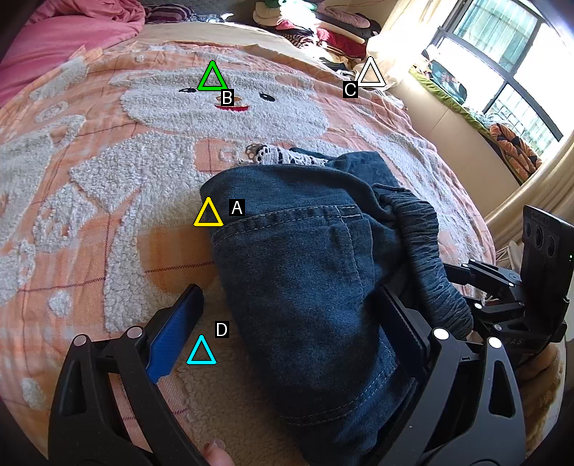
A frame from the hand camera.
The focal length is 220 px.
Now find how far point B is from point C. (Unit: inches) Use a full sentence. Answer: From point C to point B it is 65.2 in.
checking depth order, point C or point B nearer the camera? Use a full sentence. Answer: Looking at point C and point B, the camera sits closer to point B.
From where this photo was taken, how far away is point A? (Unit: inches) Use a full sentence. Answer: Point A appears at a camera distance of 4.4 in.
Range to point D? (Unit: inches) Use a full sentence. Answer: Relative to the camera, point D sits at a depth of 3.7 in.
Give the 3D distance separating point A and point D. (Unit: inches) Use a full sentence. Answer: Point D lies at a distance from point A of about 2.9 in.
